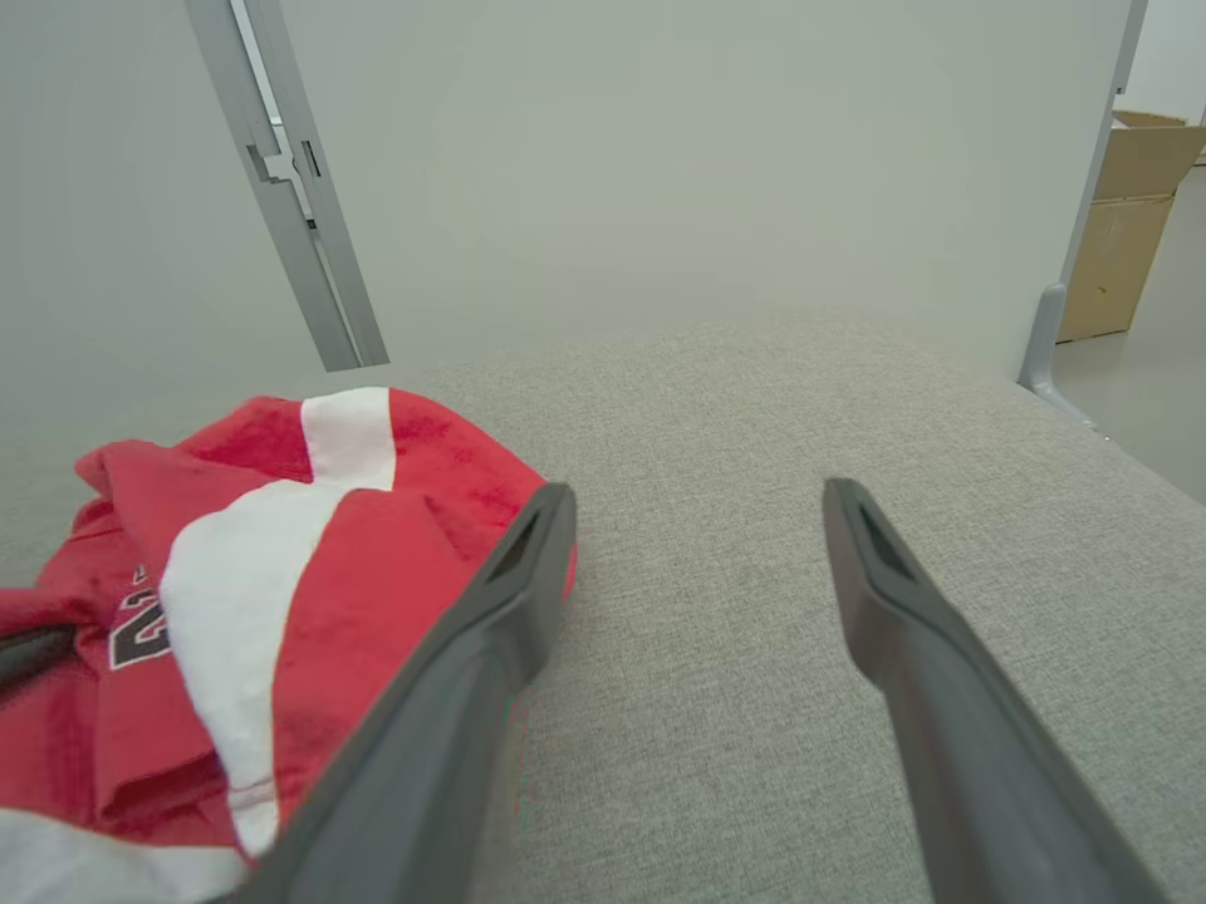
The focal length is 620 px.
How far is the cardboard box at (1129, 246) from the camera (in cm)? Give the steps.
Real span: about 45.7 cm
Edge pixels: (1106, 333), (1165, 117)
Span in the image = sqrt((1165 - 1106)^2 + (333 - 117)^2) = 224 px
Depth = focal length * real span / span in the image = 620 * 45.7 / 224 = 126.5 cm
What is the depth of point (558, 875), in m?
0.178
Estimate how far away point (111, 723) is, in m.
0.156
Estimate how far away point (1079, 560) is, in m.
0.271
